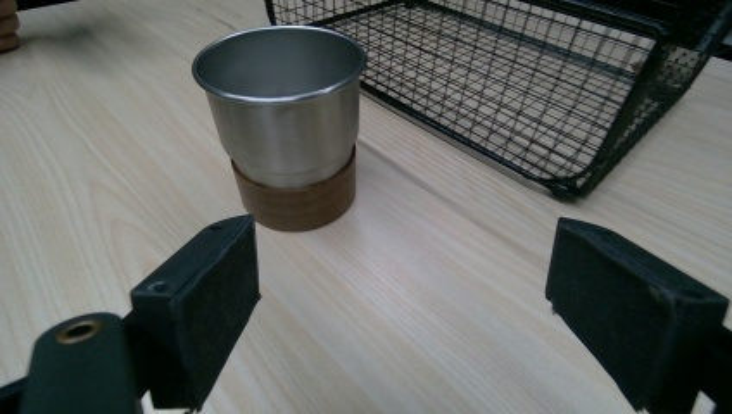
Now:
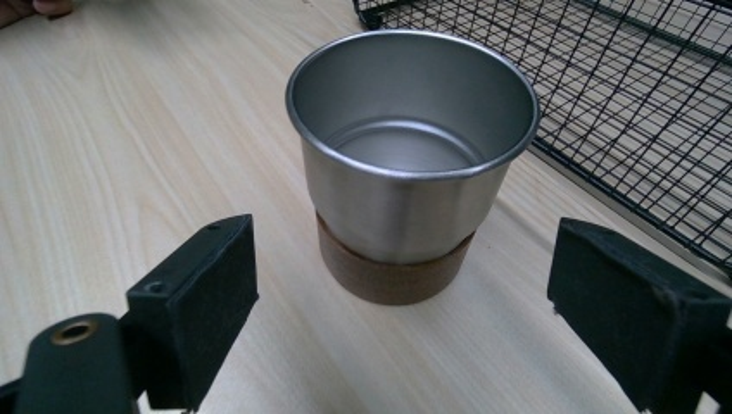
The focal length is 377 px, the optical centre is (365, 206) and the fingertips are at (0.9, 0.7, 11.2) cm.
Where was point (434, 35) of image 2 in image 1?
[301, 28]
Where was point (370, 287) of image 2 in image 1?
[278, 215]
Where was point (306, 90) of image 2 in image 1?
[210, 68]
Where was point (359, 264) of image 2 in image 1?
[264, 193]
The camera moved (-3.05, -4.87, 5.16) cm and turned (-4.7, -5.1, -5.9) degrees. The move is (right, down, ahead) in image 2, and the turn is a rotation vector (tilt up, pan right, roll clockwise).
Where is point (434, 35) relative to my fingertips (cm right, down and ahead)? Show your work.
In image 1: (301, 28)
Lens distortion: small
Corrected for the turn = (301, 28) rotated by (4.7, 5.1, 5.9) degrees = (354, -14)
Parallax in x = 354 − 434 = -80 px
Pixels from centre = 354 − 365 = -11 px
Depth = (focal length × move right − pixels from centre × move ahead) ÷ parallax = (377 × (-3.05) − (-11) × 5.16) ÷ (-80) = (-1149.85 − (-56.76)) ÷ (-80) = -1093.09 ÷ (-80) = 13.7 cm
Right of the camera = (x − centre x) × depth ÷ focal length = (434 − 365) × 13.7 ÷ 377 = 2.5 cm
Down from the camera = (y − centre y) × depth ÷ focal length = (35 − 206) × 13.7 ÷ 377 = -6.2 cm
From the fingertips = (right, down, depth) − fingertips = (2.5, -6.2, 13.7) − (0.9, 0.7, 11.2) = (1.6, -6.9, 2.5) cm
Between the fingers? no
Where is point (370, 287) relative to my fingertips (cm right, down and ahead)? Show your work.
In image 1: (278, 215)
Lens distortion: small
Corrected for the turn = (278, 215) rotated by (4.7, 5.1, 5.9) degrees = (314, 177)
Parallax in y = 177 − 287 = -110 px
Pixels from centre = 177 − 206 = -29 px
Depth = (focal length × move down − pixels from centre × move ahead) ÷ parallax = (377 × (-4.87) − (-29) × 5.16) ÷ (-110) = (-1835.99 − (-149.64)) ÷ (-110) = -1686.35 ÷ (-110) = 15.3 cm
Right of the camera = (x − centre x) × depth ÷ focal length = (370 − 365) × 15.3 ÷ 377 = 0.2 cm
Down from the camera = (y − centre y) × depth ÷ focal length = (287 − 206) × 15.3 ÷ 377 = 3.3 cm
From the fingertips = (right, down, depth) − fingertips = (0.2, 3.3, 15.3) − (0.9, 0.7, 11.2) = (-0.7, 2.6, 4.1) cm
Between the fingers? no
